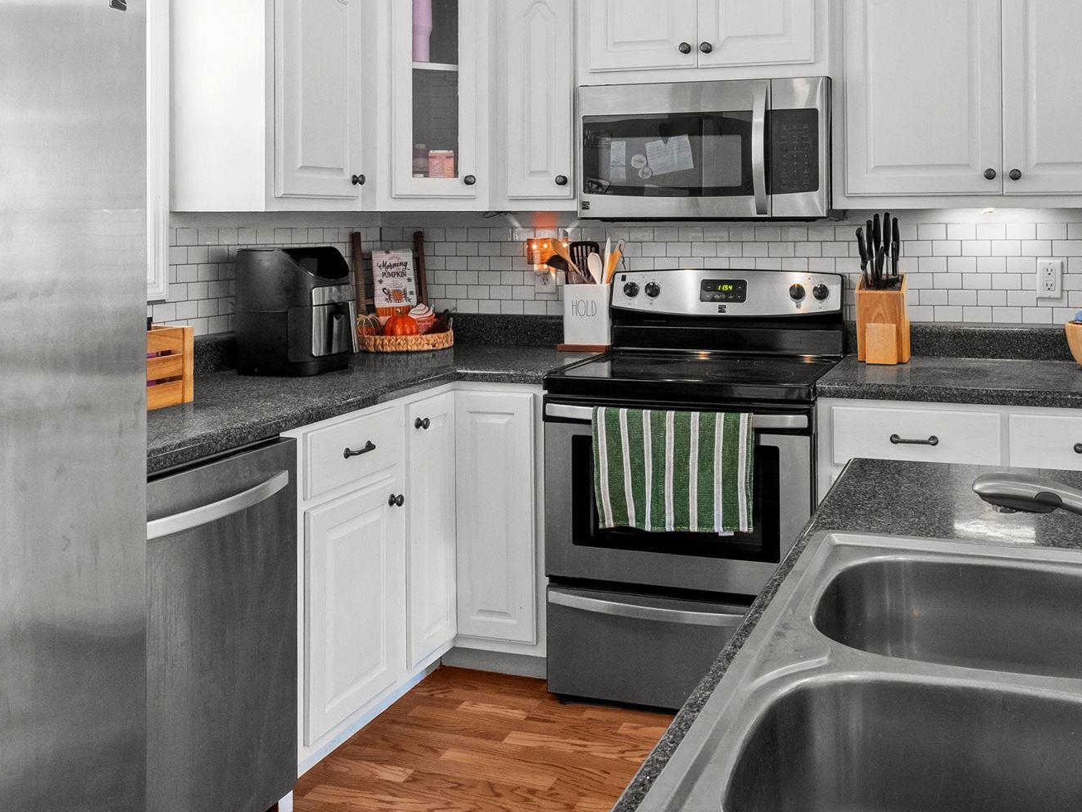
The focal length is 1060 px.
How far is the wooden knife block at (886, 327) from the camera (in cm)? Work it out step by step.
Endpoints: (881, 288), (884, 363)
Actual size ≈ 22.9 cm
Size in pixels = √((884 − 881)² + (363 − 288)²) = 75 px
Distance from the camera = focal length × actual size / size in pixels = 1060 × 22.9 / 75 = 323.7 cm
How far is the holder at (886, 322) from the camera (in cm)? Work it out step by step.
Endpoints: (882, 288), (885, 364)
Actual size ≈ 23.0 cm
Size in pixels = √((885 − 882)² + (364 − 288)²) = 76 px
Distance from the camera = focal length × actual size / size in pixels = 1060 × 23.0 / 76 = 320.8 cm
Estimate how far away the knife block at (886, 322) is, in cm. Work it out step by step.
Endpoints: (881, 288), (884, 363)
Actual size ≈ 22.8 cm
Size in pixels = √((884 − 881)² + (363 − 288)²) = 75 px
Distance from the camera = focal length × actual size / size in pixels = 1060 × 22.8 / 75 = 322.2 cm
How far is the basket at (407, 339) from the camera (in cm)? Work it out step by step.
Endpoints: (360, 334), (454, 337)
Actual size ≈ 32.2 cm
Size in pixels = √((454 − 360)² + (337 − 334)²) = 94 px
Distance from the camera = focal length × actual size / size in pixels = 1060 × 32.2 / 94 = 363.1 cm
